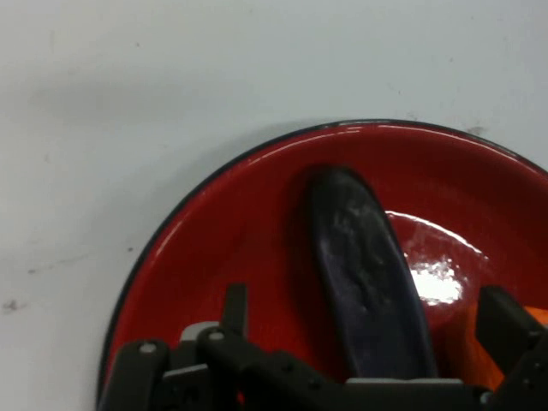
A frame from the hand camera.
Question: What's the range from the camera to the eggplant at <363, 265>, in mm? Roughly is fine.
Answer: 234 mm

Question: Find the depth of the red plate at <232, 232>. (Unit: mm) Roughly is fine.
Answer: 259 mm

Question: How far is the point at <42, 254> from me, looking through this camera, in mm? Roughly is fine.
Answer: 265 mm

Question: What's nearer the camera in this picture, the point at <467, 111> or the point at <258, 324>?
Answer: The point at <258, 324>

